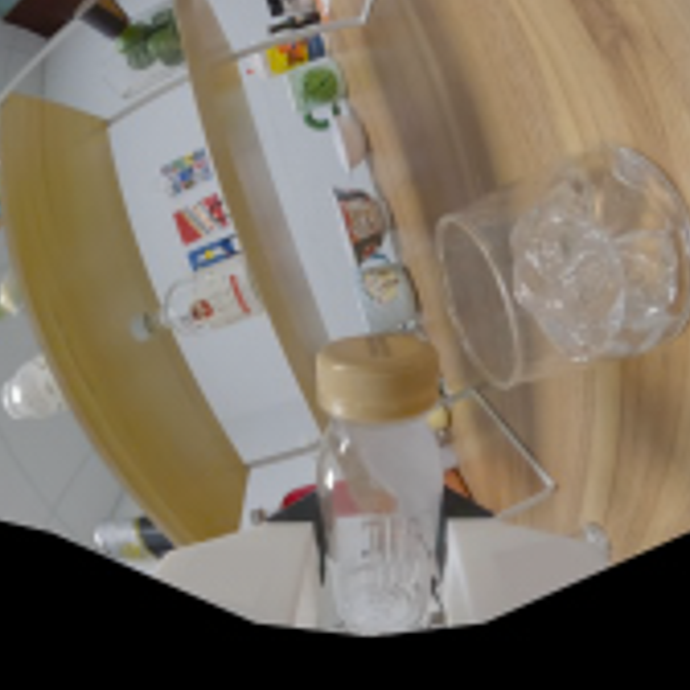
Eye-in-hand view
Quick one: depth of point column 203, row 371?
220.2 cm
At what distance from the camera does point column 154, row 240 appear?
186.9 cm
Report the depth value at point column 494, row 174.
19.9 cm
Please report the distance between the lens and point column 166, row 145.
166.7 cm
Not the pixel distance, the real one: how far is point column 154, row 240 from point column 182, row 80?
189.2 cm
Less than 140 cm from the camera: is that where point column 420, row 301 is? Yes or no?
Yes
